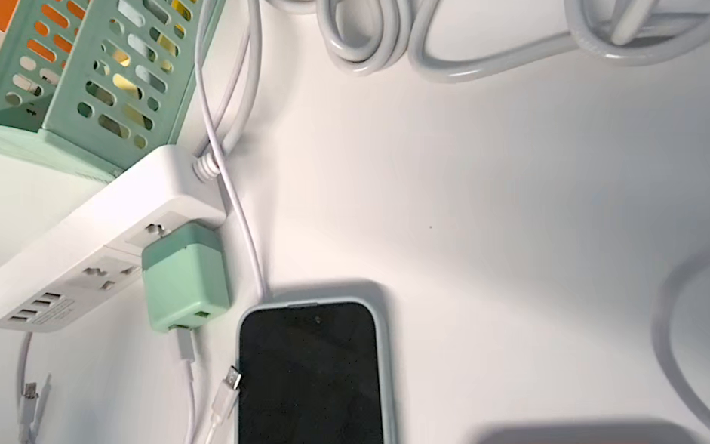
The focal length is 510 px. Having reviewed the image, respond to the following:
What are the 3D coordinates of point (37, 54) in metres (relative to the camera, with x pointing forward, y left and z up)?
(0.297, 0.211, 0.104)

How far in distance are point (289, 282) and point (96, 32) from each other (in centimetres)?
16.2

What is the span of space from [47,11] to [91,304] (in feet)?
0.61

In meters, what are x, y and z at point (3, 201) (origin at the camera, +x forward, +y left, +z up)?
(0.375, 0.294, 0.015)

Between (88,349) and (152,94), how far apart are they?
0.505 feet

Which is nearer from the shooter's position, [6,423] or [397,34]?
[397,34]

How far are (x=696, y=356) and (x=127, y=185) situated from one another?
24.1 cm

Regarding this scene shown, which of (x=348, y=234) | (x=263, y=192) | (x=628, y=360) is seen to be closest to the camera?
(x=628, y=360)

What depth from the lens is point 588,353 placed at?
209mm

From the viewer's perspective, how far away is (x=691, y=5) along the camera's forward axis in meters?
0.23

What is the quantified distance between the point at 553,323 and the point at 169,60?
0.787 ft

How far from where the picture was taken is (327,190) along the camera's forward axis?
0.26m

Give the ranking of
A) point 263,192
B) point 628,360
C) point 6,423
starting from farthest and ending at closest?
point 6,423 → point 263,192 → point 628,360

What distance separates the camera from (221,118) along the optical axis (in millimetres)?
299

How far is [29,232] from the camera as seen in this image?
0.35 meters

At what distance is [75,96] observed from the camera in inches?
9.58

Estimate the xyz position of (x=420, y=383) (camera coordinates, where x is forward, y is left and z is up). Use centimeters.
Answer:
(22.6, -2.4, -6.2)

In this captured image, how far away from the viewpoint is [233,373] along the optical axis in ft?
0.79

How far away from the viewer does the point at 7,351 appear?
12.74 inches

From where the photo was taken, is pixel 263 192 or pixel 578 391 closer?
pixel 578 391

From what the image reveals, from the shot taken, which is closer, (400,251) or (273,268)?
(400,251)

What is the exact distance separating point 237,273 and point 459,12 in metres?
0.17

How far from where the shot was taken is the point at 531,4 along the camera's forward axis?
25.1 cm
